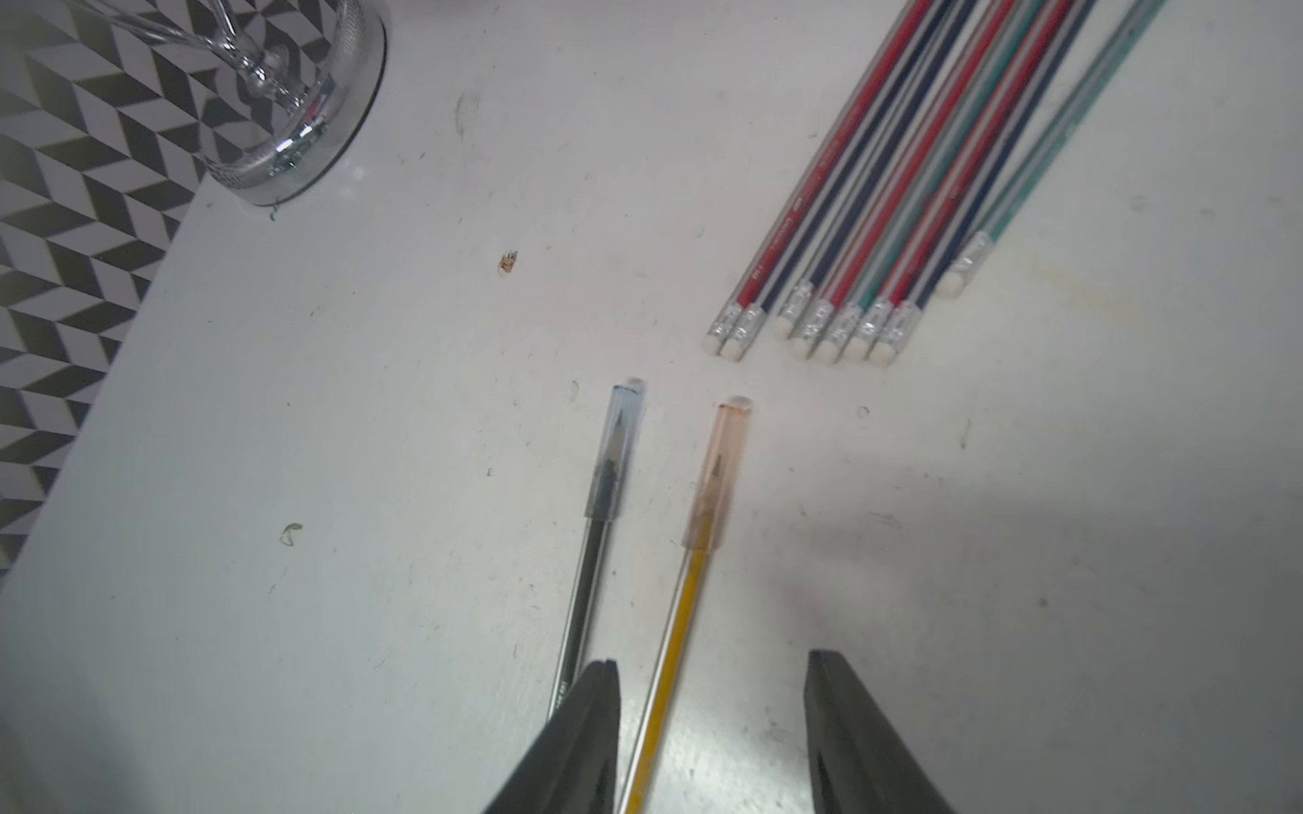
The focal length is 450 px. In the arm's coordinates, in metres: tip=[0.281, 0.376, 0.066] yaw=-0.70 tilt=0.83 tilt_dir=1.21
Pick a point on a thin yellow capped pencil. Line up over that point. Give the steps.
Thin yellow capped pencil: at (683, 618)
Where the gripper would land: (745, 652)
Gap right in the image ≈ -0.019 m
Gap up in the image ≈ 0.009 m
Image right, in the arm's axes = (cos(yaw), sin(yaw)) = (cos(-0.70), sin(-0.70)) = (0.765, -0.644)
Image up, in the arm's axes = (-sin(yaw), cos(yaw)) = (0.644, 0.765)
Move = gap right × image right + gap up × image up = -0.019 × (0.765, -0.644) + 0.009 × (0.644, 0.765) = (-0.009, 0.019) m
Target = tip + move = (0.281, 0.376) + (-0.009, 0.019) = (0.272, 0.395) m
Distance to move = √((-0.009)² + 0.019²) = 0.021 m
Lined up before moving (within 0.02 m)? 0.021 ≥ 0.02, so no
